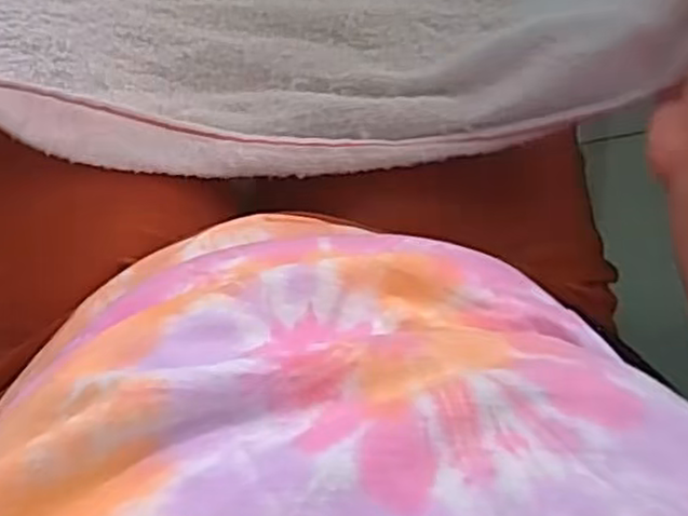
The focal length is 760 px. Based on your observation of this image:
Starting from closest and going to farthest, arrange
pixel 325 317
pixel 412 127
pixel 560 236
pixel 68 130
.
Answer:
pixel 325 317
pixel 68 130
pixel 412 127
pixel 560 236

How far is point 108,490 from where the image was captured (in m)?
0.223

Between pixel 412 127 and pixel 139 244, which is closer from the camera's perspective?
pixel 139 244

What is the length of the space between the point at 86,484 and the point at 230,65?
33.0 cm

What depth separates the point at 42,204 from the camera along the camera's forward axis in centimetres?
41.1

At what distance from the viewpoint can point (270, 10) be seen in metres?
0.503

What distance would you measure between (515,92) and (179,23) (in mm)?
220

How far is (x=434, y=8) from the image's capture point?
1.666ft

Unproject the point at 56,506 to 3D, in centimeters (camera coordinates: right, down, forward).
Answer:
(-8.2, 7.0, 21.8)

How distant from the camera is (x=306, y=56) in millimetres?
504

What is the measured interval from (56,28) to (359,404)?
0.326m

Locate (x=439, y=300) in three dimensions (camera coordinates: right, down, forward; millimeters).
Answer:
(37, 16, 320)

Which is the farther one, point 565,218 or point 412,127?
point 565,218

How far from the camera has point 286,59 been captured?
50.0 cm

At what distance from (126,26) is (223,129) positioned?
3.77 inches

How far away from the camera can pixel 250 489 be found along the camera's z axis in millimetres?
222

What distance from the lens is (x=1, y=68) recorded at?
0.430 metres

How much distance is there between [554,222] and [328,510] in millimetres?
353

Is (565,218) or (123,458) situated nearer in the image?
(123,458)

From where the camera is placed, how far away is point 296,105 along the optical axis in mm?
482

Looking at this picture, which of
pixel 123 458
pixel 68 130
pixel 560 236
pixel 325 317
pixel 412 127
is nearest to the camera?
pixel 123 458

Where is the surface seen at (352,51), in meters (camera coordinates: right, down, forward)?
(0.005, -0.141, 0.508)

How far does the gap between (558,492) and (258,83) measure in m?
0.341
